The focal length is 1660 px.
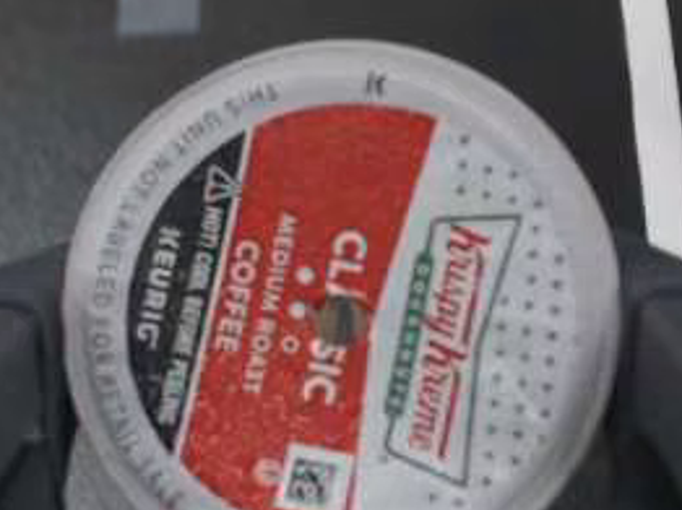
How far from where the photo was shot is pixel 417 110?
4.39 inches

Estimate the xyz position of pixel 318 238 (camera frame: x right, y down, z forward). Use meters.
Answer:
(-0.001, -0.001, 0.112)

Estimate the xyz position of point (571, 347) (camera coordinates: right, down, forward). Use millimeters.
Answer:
(15, 6, 109)

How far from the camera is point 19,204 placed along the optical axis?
343 millimetres

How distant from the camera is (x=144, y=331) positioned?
113mm

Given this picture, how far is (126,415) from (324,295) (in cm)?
1.6

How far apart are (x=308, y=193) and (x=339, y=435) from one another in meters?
0.016

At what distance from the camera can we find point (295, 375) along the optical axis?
11.1 centimetres

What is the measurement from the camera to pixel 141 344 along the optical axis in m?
0.113

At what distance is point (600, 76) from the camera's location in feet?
1.096

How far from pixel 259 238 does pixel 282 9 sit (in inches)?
9.80

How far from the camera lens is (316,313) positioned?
112 mm

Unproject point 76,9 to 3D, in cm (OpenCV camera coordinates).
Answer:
(-5.8, -5.4, 36.6)

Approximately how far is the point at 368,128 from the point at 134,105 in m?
0.244

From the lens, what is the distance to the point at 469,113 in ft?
0.365

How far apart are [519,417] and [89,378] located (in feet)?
0.095

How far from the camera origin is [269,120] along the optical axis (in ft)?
0.370

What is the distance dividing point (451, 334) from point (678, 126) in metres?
0.224
